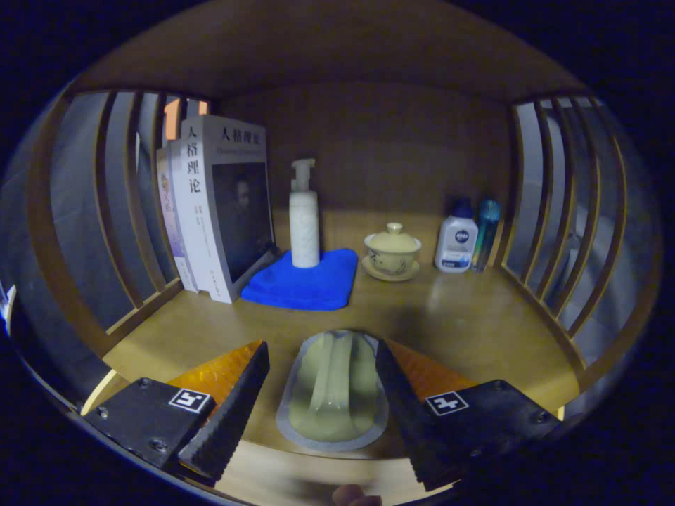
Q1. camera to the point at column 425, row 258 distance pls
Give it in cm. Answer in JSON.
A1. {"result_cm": 38.3}

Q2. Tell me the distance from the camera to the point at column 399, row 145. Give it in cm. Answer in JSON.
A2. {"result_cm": 31.0}

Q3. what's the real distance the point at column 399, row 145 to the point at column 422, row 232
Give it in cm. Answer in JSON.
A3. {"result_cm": 17.2}

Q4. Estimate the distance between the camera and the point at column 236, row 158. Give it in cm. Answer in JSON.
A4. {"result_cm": 25.5}

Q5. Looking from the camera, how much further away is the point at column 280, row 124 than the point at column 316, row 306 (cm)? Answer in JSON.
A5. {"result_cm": 5.6}

